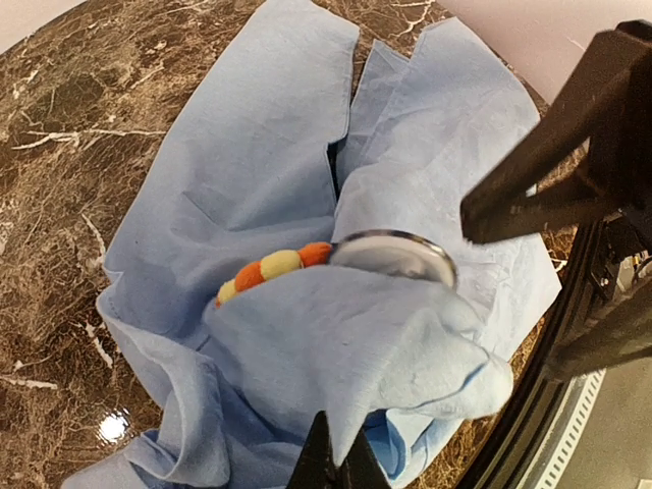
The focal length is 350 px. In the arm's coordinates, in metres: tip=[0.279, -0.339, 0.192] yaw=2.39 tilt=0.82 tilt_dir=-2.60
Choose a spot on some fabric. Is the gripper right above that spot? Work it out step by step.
Fabric: pixel (401, 357)
Going straight down, the gripper lands at: (264, 392)
Gap right in the picture ~ 0.016 m
Gap up in the picture ~ 0.020 m
Picture right, in the arm's axes = (cos(yaw), sin(yaw)) = (cos(2.39), sin(2.39)) = (-0.731, 0.683)
Picture up, in the arm's axes = (-sin(yaw), cos(yaw)) = (-0.683, -0.731)
Move = gap right * picture right + gap up * picture up = 0.016 * (-0.731, 0.683) + 0.020 * (-0.683, -0.731) = (-0.025, -0.004) m
Goal = tip + move = (0.279, -0.339) + (-0.025, -0.004) = (0.254, -0.343) m
Distance to move = sqrt((-0.025)**2 + (-0.004)**2) = 0.025 m
Lined up (within 0.02 m)? 0.025 >= 0.02, so no
